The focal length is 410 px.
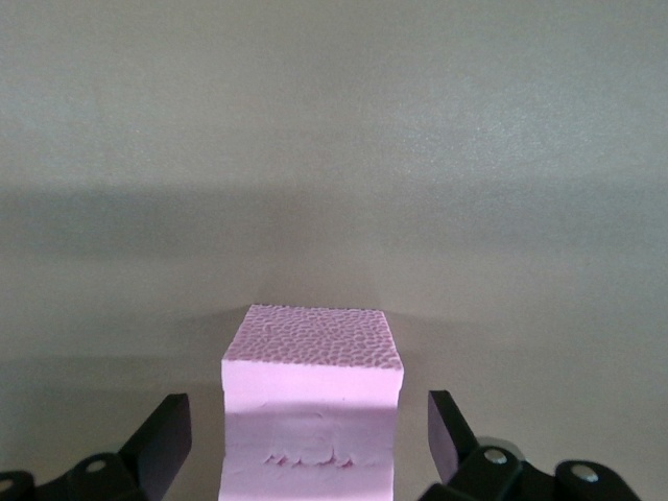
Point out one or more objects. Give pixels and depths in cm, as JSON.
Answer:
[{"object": "pink cube", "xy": [311, 416], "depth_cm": 12.8}]

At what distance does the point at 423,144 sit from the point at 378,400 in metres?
0.107

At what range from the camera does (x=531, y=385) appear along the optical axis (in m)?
0.195

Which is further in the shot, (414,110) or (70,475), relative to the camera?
(414,110)

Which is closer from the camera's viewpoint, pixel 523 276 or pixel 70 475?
pixel 70 475

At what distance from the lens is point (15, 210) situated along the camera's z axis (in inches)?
6.92

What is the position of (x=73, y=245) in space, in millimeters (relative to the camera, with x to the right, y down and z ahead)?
(-117, -3, 179)

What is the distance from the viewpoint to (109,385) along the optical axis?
0.624 feet

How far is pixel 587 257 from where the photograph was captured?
18.5 centimetres

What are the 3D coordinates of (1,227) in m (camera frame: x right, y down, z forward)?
(-0.148, -0.011, 0.177)

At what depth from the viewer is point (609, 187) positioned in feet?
0.588

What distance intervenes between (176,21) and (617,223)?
0.211 metres

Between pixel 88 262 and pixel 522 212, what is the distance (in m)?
0.196

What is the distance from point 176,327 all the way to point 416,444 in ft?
0.425

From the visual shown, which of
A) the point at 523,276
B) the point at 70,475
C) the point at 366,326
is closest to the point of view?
the point at 70,475

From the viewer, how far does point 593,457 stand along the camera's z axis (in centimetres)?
20.3

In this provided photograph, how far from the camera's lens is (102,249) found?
17.9cm

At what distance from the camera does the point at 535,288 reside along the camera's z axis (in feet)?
0.613
